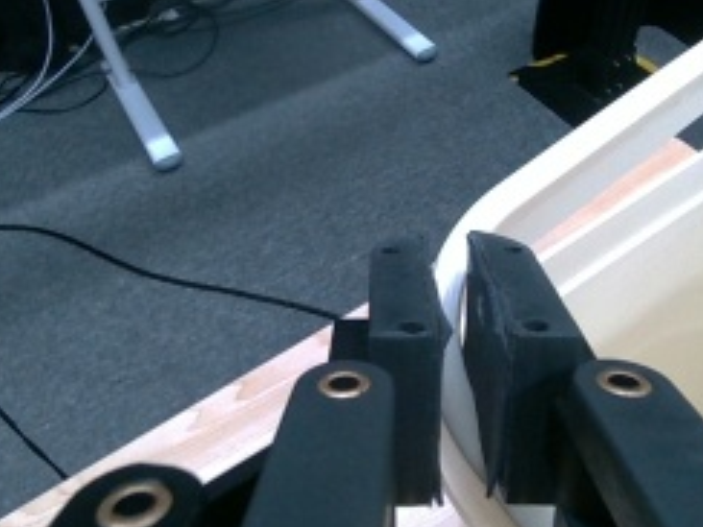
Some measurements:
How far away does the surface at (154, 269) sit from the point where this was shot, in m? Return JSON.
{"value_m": 1.3}
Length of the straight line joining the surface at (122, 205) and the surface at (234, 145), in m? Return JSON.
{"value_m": 0.3}
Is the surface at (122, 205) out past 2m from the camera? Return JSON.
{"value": false}
